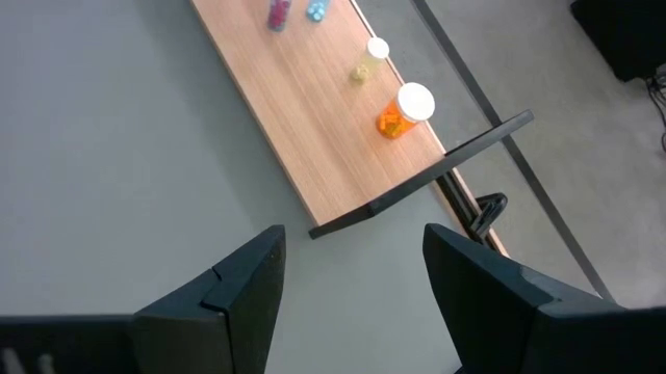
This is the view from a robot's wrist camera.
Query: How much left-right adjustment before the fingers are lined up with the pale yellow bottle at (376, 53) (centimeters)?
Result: Best guess: 4.1cm right.
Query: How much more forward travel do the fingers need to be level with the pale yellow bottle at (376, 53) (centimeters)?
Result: 30.6cm from the fingertips.
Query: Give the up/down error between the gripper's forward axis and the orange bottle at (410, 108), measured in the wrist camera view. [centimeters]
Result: About 0.6cm up.
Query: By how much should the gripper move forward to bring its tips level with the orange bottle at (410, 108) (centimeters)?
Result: About 27.2cm.
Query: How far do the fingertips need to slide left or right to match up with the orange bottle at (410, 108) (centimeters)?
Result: From here, 7.6cm right.
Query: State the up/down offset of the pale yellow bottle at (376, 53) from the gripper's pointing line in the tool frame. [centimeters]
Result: Roughly 6.1cm up.
